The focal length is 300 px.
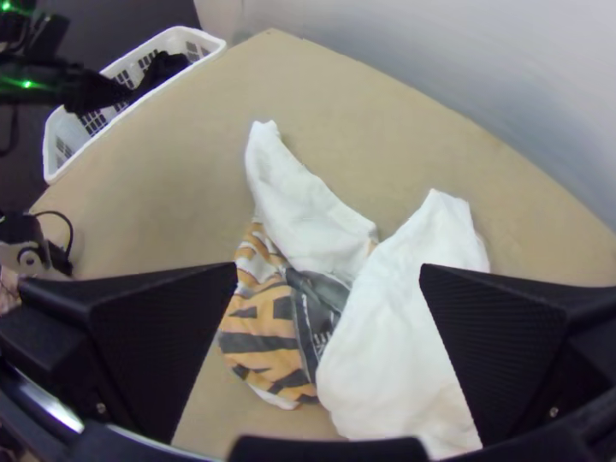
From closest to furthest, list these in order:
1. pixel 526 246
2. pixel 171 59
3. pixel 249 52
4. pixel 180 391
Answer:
pixel 180 391 < pixel 526 246 < pixel 249 52 < pixel 171 59

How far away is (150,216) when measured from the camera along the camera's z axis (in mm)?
393

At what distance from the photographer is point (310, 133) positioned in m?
0.431

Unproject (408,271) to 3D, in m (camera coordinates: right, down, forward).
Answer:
(0.092, 0.039, 0.260)

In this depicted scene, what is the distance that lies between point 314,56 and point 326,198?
36.1cm

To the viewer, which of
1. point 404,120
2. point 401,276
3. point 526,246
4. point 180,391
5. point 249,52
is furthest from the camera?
point 249,52

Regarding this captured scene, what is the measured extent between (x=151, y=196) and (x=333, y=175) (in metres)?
0.279

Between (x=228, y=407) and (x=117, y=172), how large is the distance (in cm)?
42.5

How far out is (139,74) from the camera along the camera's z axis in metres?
0.761

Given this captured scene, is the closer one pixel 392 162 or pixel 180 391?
pixel 180 391

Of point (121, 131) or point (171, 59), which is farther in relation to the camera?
point (171, 59)

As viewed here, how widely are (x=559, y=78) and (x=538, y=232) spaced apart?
0.915 ft

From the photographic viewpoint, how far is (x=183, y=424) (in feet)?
0.865

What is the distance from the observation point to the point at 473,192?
0.356 m

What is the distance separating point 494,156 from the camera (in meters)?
0.379

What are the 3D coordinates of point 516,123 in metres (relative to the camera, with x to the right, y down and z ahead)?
(0.411, -0.202, 0.445)

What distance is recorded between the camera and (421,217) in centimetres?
27.9

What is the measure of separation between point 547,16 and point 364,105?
366mm

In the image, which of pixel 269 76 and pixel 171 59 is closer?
pixel 269 76

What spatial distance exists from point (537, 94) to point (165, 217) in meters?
0.657

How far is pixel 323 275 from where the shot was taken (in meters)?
0.317

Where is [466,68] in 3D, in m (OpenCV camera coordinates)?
(0.311, -0.316, 0.451)

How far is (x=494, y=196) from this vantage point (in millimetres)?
349
